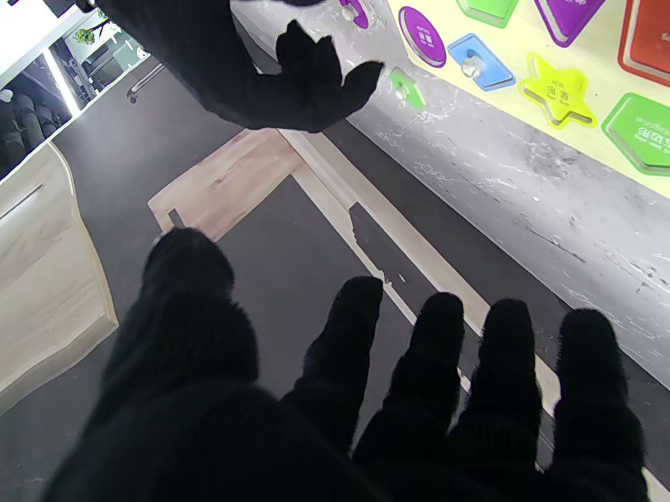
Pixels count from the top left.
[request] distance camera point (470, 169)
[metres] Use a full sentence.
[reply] The z-distance from the camera to point (470, 169) is 0.398 m.
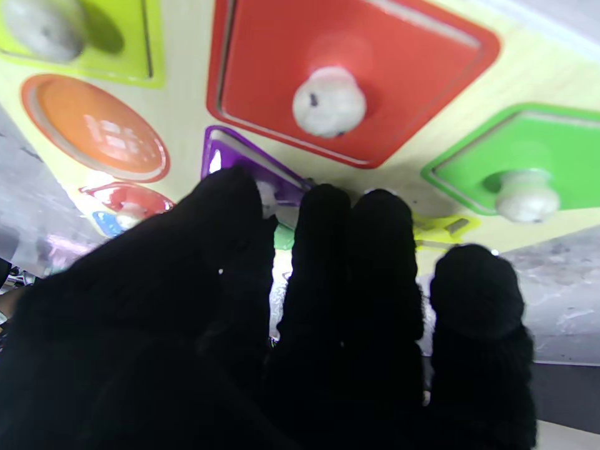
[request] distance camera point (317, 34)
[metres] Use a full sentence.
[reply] The z-distance from the camera to point (317, 34) is 0.064 m.
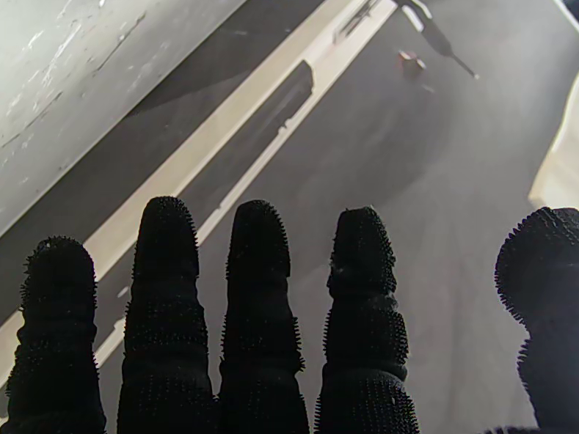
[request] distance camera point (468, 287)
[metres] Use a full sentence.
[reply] The z-distance from the camera to point (468, 287) is 0.668 m.
